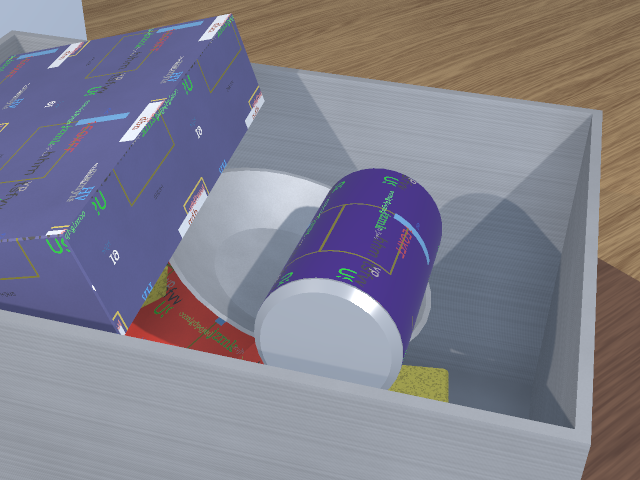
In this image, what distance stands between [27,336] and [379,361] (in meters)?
0.144

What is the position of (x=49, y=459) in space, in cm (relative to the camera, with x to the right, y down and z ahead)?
(-12.1, 9.8, 40.0)

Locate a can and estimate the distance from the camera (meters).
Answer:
(354, 282), 0.368 meters

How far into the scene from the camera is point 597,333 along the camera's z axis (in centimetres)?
68.7

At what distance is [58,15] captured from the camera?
234.5cm

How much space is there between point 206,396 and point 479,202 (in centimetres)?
27.2

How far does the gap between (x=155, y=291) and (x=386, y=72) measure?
8.309 ft

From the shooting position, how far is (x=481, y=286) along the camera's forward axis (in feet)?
1.963

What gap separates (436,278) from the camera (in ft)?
1.984

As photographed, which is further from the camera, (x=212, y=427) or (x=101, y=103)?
(x=101, y=103)

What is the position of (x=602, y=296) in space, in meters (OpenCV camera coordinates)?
(0.230, 0.046, 0.724)

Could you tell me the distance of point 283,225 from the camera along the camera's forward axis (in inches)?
20.85

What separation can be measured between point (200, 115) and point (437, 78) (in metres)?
2.554

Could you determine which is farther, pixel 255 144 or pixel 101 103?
pixel 255 144

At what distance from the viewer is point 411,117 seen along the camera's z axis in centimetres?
54.1

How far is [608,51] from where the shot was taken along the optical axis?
3138 mm

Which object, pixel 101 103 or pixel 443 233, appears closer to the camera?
pixel 101 103

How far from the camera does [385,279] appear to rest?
38.1 centimetres
